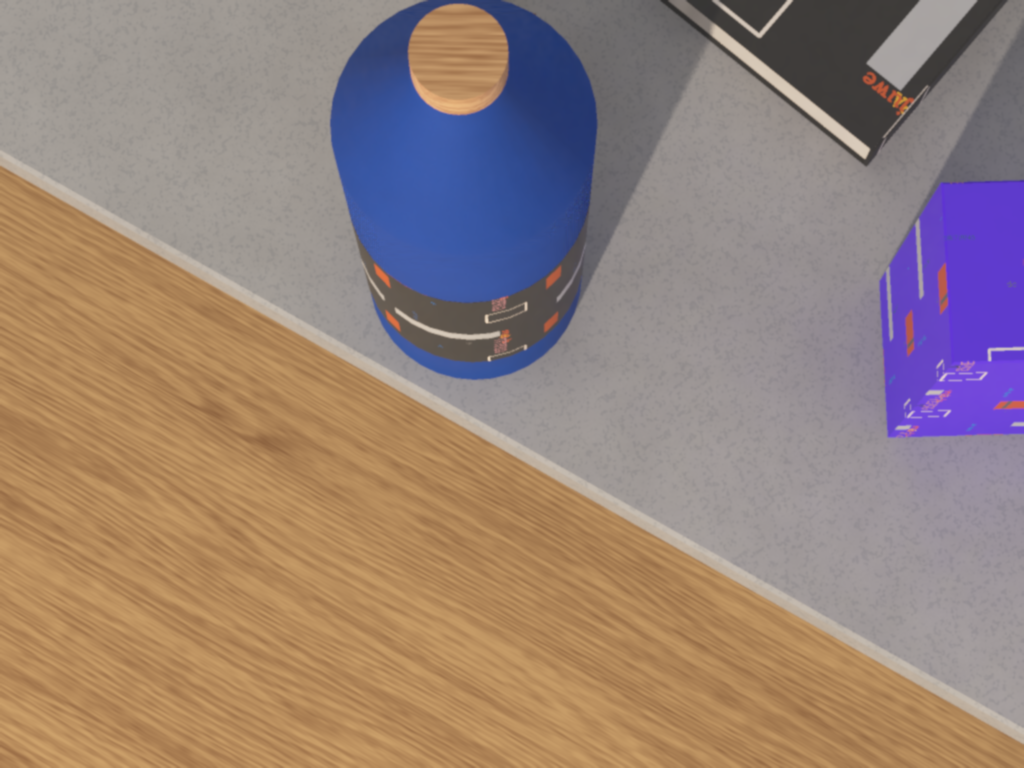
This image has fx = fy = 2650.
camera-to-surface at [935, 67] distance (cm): 109.0
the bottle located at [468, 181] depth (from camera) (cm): 83.7
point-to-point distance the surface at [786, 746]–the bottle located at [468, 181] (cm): 91.5
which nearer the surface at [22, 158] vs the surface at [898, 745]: surface at [22, 158]
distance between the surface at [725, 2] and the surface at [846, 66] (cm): 5.6
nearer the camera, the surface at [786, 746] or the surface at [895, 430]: surface at [895, 430]
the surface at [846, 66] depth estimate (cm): 109.0
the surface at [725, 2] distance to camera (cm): 109.5
